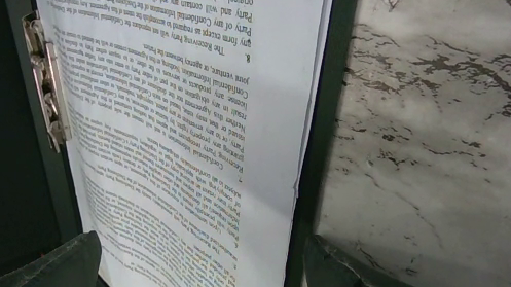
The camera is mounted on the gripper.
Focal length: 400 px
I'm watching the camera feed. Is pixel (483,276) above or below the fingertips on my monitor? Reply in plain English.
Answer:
In the camera image, pixel (483,276) is below the fingertips.
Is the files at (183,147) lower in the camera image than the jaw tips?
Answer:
No.
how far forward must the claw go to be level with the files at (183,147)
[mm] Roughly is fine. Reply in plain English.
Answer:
Roughly 55 mm ahead of the tips.
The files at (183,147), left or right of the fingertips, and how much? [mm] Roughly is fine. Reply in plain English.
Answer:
Close to 9 mm to the left.
